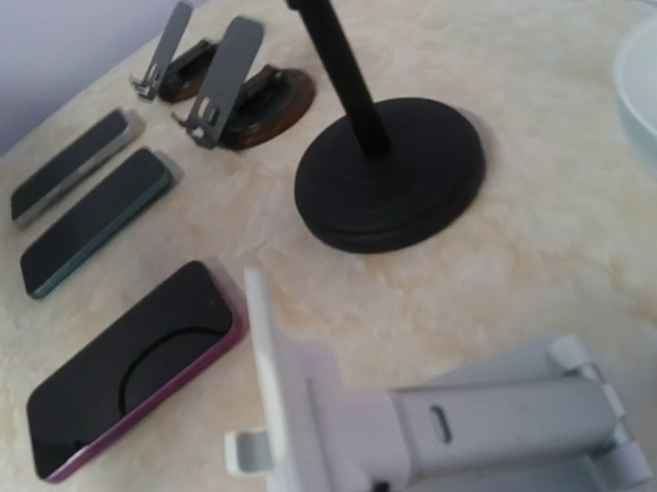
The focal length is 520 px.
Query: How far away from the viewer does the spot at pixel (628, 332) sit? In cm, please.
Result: around 19.5 cm
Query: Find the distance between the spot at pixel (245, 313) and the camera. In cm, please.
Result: around 28.3 cm
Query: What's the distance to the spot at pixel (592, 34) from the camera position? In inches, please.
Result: around 12.5 in
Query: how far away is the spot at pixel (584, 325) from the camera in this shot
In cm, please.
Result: around 20.5 cm
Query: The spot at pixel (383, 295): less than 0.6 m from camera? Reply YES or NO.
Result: YES
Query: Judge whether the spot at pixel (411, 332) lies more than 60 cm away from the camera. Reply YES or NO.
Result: NO
